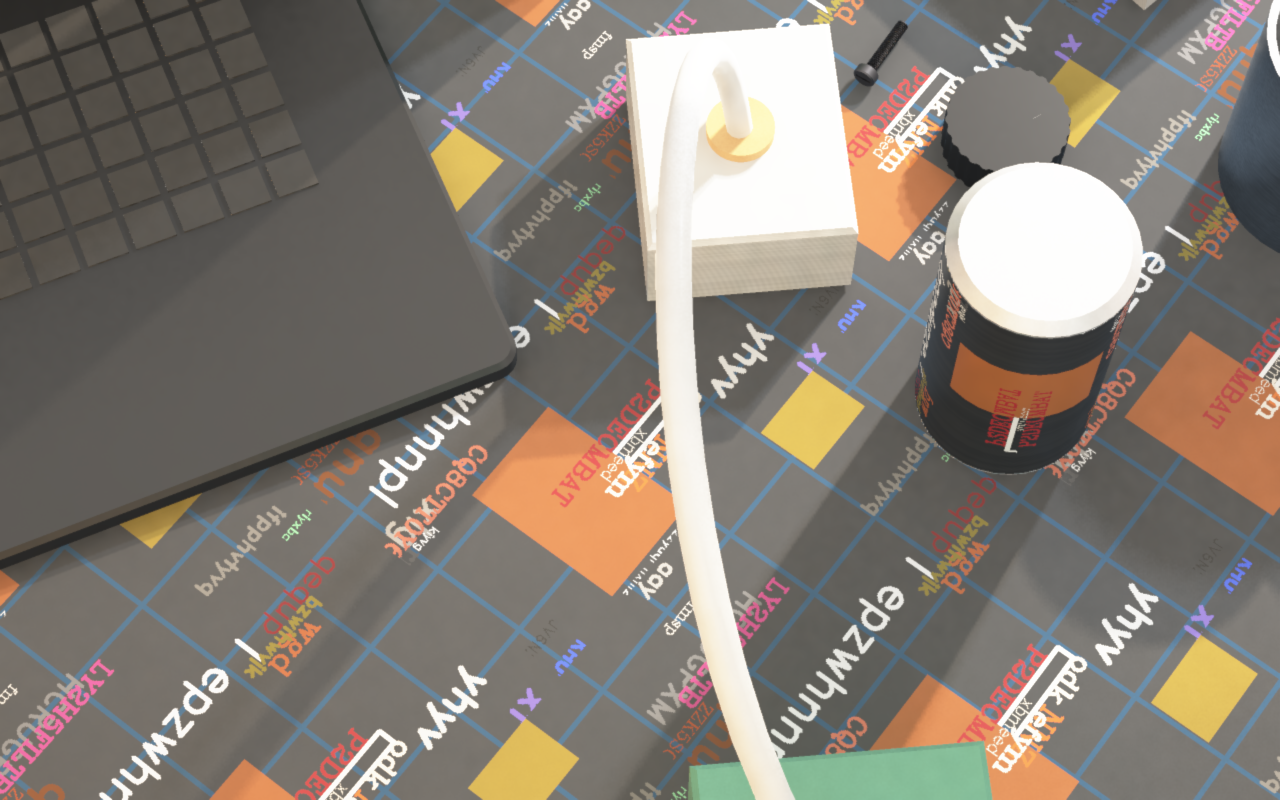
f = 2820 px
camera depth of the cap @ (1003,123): 107.7 cm
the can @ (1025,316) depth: 92.6 cm
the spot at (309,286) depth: 105.4 cm
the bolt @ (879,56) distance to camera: 110.4 cm
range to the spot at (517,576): 101.8 cm
